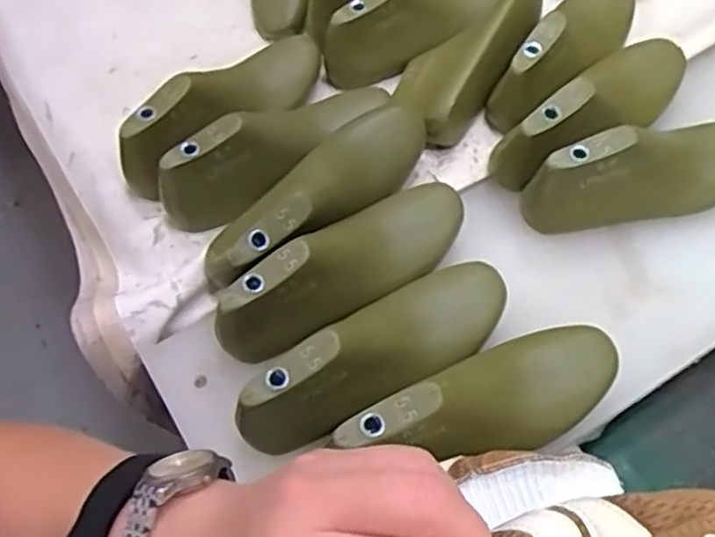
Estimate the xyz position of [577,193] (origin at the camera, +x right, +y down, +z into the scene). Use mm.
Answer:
(185, -63, 593)

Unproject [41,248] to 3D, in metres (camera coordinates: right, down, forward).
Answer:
(-0.656, -0.041, 1.436)

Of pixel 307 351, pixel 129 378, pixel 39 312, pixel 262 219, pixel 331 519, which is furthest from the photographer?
pixel 39 312

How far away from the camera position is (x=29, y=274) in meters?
1.427

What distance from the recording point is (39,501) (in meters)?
0.316

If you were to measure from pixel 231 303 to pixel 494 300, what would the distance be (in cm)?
20.7

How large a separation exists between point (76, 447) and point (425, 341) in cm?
26.0

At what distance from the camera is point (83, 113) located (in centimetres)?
67.3

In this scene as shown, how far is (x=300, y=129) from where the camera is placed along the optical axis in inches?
23.85

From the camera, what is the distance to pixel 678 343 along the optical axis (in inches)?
22.41

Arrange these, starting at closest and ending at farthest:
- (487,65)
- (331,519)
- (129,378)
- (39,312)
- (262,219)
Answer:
(331,519)
(262,219)
(129,378)
(487,65)
(39,312)

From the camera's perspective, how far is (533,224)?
2.032 feet

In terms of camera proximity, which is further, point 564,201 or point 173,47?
point 173,47

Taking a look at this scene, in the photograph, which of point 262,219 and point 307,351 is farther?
point 262,219

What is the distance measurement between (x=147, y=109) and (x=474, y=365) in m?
0.340

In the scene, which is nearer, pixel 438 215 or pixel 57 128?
pixel 438 215

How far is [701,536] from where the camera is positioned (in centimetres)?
21.6

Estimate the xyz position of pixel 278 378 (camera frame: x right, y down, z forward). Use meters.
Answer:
(-0.053, 0.074, 0.469)

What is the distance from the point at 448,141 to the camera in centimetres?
65.9

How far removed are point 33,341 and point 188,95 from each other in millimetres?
1020

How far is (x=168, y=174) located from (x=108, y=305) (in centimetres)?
11.7

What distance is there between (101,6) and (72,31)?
0.133 feet

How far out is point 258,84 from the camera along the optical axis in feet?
2.187
